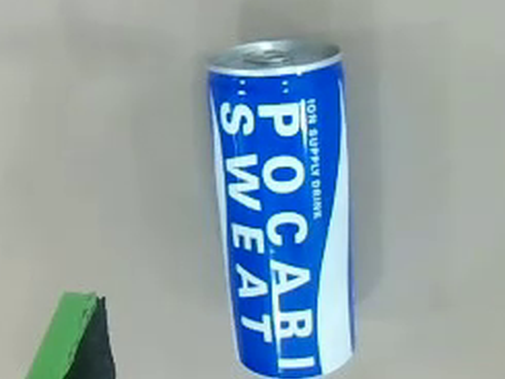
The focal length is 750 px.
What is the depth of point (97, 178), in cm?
33.4
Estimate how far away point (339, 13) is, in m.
0.296
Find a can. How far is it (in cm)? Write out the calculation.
Pixel: (283, 213)
Opposite edges: (219, 214), (348, 207)
Span in pixels = sqrt((348 - 219)^2 + (214 - 207)^2) = 129 px
Actual span ≈ 4.8 cm
Depth = focal length * actual span / span in pixels = 750 * 4.8 / 129 = 27.9 cm
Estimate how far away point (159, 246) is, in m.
0.338
